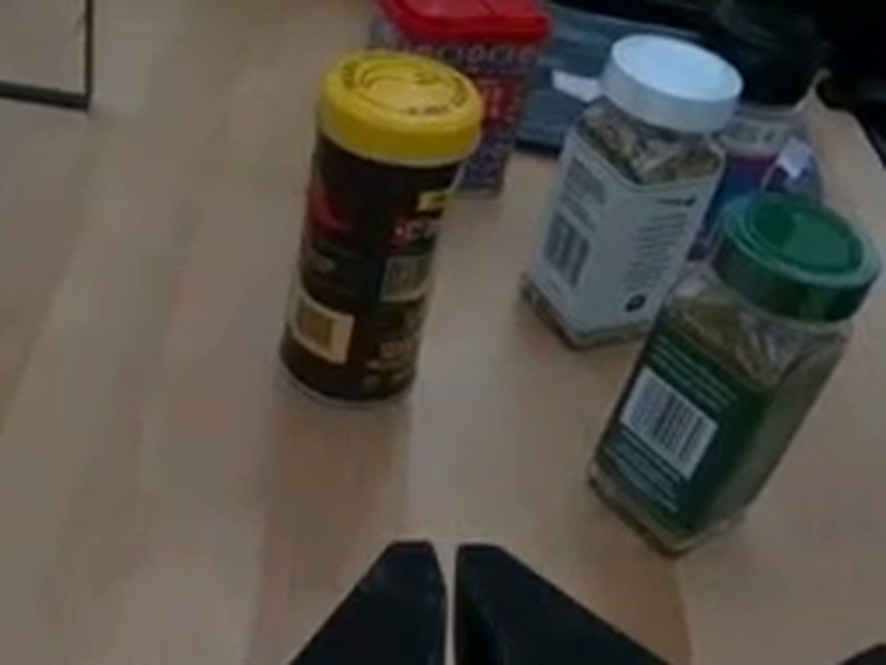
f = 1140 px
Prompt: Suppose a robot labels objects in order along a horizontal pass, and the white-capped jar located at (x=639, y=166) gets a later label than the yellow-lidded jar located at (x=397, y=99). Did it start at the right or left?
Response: left

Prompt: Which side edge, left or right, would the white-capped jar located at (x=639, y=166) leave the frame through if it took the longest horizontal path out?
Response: left

